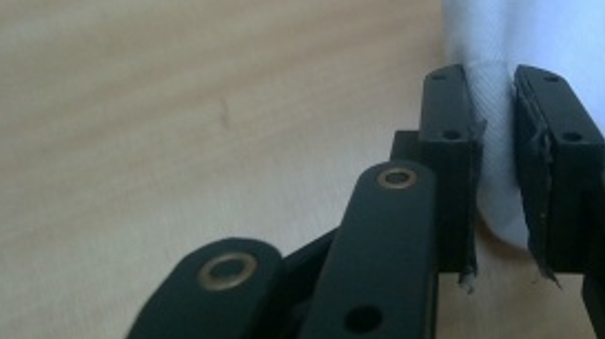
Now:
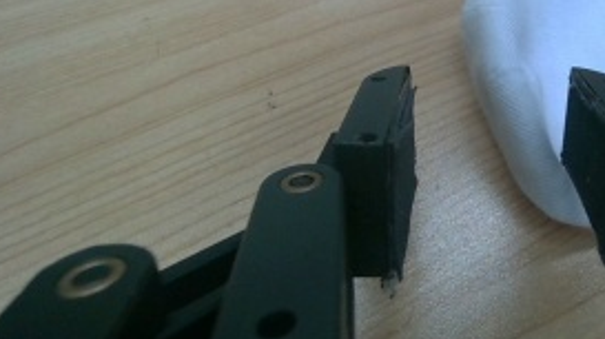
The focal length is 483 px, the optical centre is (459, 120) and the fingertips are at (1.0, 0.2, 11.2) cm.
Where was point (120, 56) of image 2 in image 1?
[72, 56]
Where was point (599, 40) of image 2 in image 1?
[590, 34]
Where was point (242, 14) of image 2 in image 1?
[207, 10]
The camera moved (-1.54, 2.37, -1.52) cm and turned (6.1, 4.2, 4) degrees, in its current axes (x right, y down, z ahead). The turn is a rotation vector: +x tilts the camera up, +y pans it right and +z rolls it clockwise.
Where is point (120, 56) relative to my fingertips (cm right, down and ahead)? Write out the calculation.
In image 1: (72, 56)
Lens distortion: small
Corrected for the turn = (72, 56) rotated by (-6.1, -4.2, -4) degrees = (11, 135)
Parallax in x = 11 - 120 = -109 px
Pixels from centre = 11 - 459 = -448 px
Depth = (focal length * move right - pixels from centre * move ahead) / parallax = (483 * (-1.54) - (-448) * (-1.52)) / (-109) = (-743.82 - 680.96) / (-109) = -1424.78 / (-109) = 13.1 cm
Right of the camera = (x - centre x) * depth / focal length = (120 - 459) * 13.1 / 483 = -9.2 cm
Down from the camera = (y - centre y) * depth / focal length = (56 - 120) * 13.1 / 483 = -1.7 cm
Offset = (right, down, depth) - fingertips = (-9.2, -1.7, 13.1) - (1.0, 0.2, 11.2) = (-10.2, -1.9, 1.9) cm
Between the fingers? no
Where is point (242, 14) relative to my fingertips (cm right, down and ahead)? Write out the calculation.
In image 1: (207, 10)
Lens distortion: small
Corrected for the turn = (207, 10) rotated by (-6.1, -4.2, -4) degrees = (159, 79)
Parallax in x = 159 - 242 = -83 px
Pixels from centre = 159 - 459 = -300 px
Depth = (focal length * move right - pixels from centre * move ahead) / parallax = (483 * (-1.54) - (-300) * (-1.52)) / (-83) = (-743.82 - 456) / (-83) = -1199.82 / (-83) = 14.5 cm
Right of the camera = (x - centre x) * depth / focal length = (242 - 459) * 14.5 / 483 = -6.5 cm
Down from the camera = (y - centre y) * depth / focal length = (14 - 120) * 14.5 / 483 = -3.2 cm
Offset = (right, down, depth) - fingertips = (-6.5, -3.2, 14.5) - (1.0, 0.2, 11.2) = (-7.5, -3.4, 3.3) cm
Between the fingers? no
